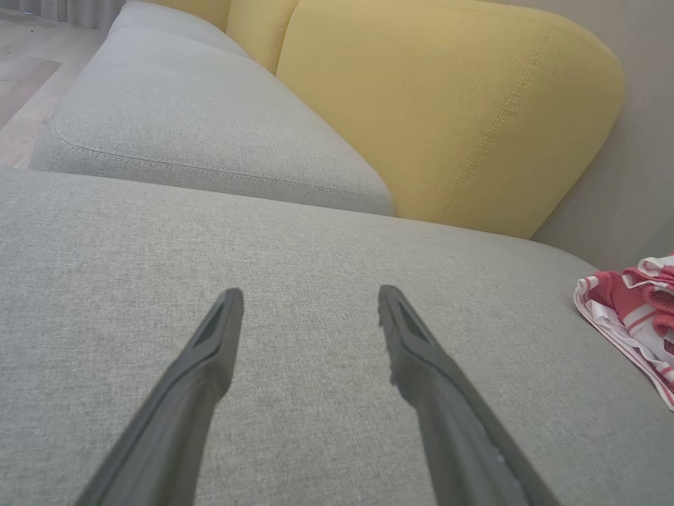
**I'd like to know the distance between the surface at (108, 253) and the surface at (4, 43). [cm] A rough figure will do. Don't use digits.**
Two hundred forty-four centimetres

**What's the depth of the surface at (4, 43) in this frame? [cm] A rough figure will do. Don't use digits.**
One hundred sixty-three centimetres

**Report the depth value at the surface at (108, 253). [cm] A rough figure will do. Don't use digits.**
Twenty centimetres

**What's the spatial distance between the surface at (140, 55) and the surface at (517, 98)? [cm] A rough figure will do. Don't use digits.**
Seventy-seven centimetres

**Is the surface at (517, 98) in excess of 90 centimetres from the lens?**
Nope

**If I'm looking through this camera, how far away is the surface at (140, 55)? [cm] A rough figure will do. Don't use digits.**
Seventy-four centimetres

